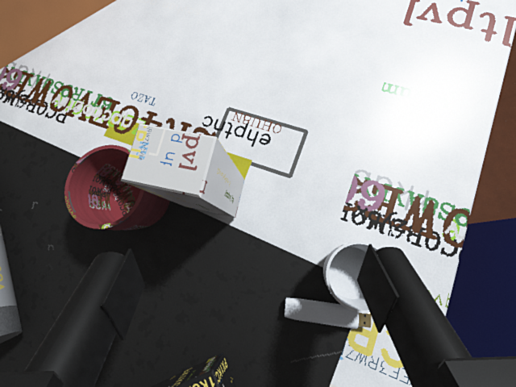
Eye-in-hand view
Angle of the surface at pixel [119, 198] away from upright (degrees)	90°
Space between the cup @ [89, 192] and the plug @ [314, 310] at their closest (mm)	90 millimeters
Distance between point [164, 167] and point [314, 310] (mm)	107 millimeters
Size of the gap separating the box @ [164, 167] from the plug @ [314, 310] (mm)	55 millimeters
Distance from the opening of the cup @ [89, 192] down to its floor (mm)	31 millimeters
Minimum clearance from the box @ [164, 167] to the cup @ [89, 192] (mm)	9 millimeters
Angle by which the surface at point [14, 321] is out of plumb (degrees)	26°
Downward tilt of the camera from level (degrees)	77°
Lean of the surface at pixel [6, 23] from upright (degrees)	0°
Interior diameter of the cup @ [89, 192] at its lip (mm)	42 millimeters
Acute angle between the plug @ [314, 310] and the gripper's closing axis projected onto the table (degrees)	8°
